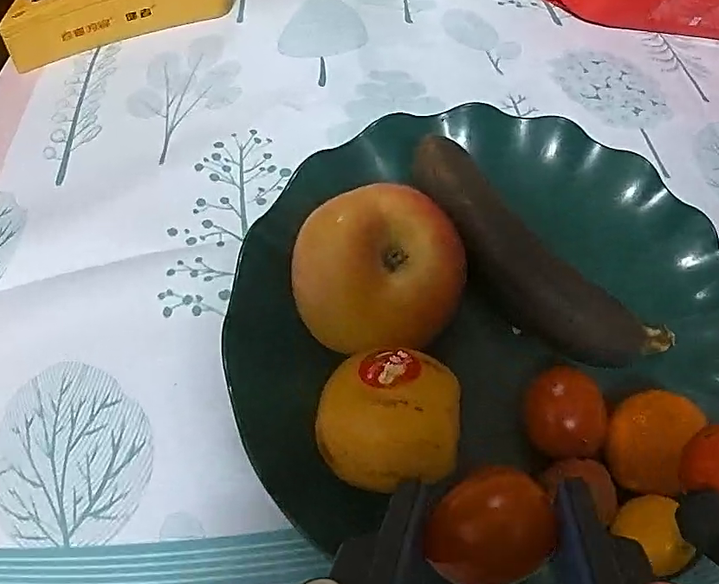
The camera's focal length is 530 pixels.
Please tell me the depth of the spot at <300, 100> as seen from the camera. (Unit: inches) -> 11.9
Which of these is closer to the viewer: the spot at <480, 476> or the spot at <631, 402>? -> spot at <480, 476>
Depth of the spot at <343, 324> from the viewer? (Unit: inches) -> 7.2
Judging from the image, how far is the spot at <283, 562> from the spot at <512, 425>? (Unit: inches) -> 4.3
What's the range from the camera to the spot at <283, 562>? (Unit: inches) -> 7.4
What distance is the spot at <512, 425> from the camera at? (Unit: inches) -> 8.1
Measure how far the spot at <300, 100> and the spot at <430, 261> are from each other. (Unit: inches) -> 6.5
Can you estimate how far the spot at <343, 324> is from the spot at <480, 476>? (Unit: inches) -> 3.3
